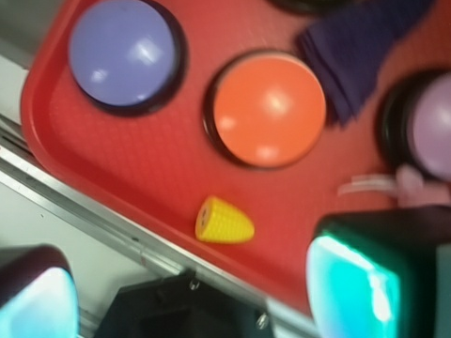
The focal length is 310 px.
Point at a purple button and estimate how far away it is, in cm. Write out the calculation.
Position in the image: (124, 52)
Opposite edges: (69, 55), (185, 55)
Span in the image = 185 - 69 = 116 px
True span ≈ 8.0 cm
Depth = focal length * true span / span in the image = 310 * 8.0 / 116 = 21.4 cm
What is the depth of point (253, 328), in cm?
23.7
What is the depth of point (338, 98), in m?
0.209
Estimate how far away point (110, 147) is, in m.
0.243
